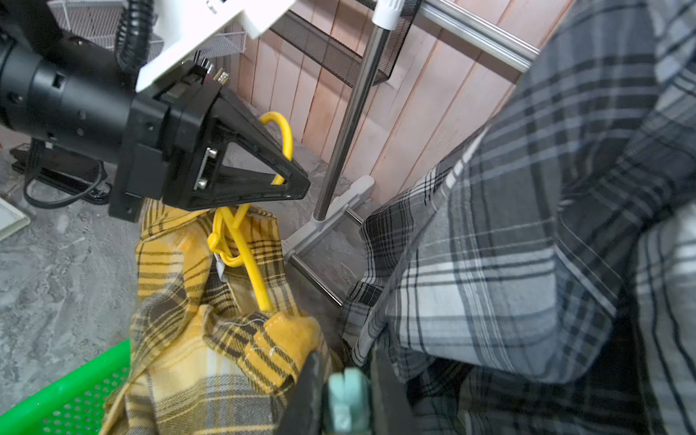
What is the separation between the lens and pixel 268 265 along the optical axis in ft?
0.938

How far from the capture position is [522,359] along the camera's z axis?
146 millimetres

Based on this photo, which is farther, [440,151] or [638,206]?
[440,151]

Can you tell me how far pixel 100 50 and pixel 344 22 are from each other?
549 mm

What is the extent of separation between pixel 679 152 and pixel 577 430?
5.70 inches

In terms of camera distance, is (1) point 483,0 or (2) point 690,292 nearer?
(2) point 690,292

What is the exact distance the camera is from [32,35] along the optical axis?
0.131 m

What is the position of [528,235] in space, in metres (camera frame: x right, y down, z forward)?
(0.080, 0.007, 0.132)

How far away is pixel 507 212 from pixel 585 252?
0.070 m

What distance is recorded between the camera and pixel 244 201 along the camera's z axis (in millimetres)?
206

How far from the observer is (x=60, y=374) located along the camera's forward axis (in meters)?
0.358

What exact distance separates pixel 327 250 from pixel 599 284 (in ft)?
1.483

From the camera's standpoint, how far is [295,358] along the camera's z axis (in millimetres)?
189

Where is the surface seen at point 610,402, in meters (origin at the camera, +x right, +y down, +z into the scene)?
(0.132, 0.086, 0.156)

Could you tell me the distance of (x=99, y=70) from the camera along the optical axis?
148mm

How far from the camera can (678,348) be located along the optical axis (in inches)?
5.10

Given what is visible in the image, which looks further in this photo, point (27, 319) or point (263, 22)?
point (27, 319)

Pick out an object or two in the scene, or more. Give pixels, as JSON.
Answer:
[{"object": "yellow hanger", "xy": [239, 253]}]
